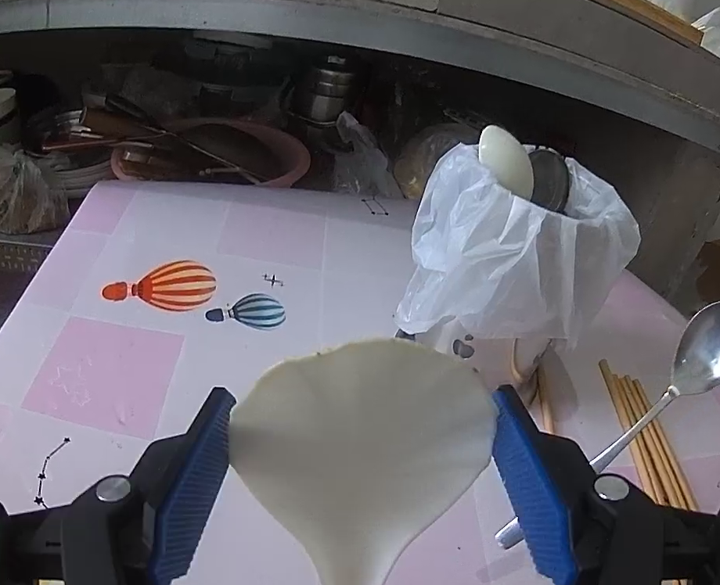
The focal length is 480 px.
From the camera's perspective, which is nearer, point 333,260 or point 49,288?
point 49,288

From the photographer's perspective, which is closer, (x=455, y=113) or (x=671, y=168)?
(x=671, y=168)

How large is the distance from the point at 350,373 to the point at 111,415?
0.224 metres

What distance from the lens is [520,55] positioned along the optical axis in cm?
40.8

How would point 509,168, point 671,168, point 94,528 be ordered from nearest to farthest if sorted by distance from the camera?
point 94,528, point 509,168, point 671,168

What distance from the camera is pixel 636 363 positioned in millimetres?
415

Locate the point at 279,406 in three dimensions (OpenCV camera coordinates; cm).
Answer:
(-2.1, 3.0, 12.1)

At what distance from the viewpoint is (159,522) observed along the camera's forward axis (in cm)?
7.0

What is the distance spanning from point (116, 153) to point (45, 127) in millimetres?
193

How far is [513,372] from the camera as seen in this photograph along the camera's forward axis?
12.47 inches

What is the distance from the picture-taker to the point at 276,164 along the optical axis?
2.197ft

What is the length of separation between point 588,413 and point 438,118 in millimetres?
483

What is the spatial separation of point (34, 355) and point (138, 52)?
0.685 m

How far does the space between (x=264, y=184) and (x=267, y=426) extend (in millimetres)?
491

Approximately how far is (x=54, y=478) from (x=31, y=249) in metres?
0.463

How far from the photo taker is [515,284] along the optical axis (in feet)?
0.826

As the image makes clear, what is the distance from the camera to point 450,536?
0.254 m

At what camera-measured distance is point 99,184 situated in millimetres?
449

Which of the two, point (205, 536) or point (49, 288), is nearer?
point (205, 536)

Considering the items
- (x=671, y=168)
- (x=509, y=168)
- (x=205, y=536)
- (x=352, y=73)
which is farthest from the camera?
(x=352, y=73)

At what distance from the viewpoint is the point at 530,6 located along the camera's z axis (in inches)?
13.65

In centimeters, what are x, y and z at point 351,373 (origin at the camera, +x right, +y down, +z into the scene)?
(-0.2, 2.0, 12.0)

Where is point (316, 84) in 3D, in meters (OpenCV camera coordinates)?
(-0.079, -0.373, 0.803)
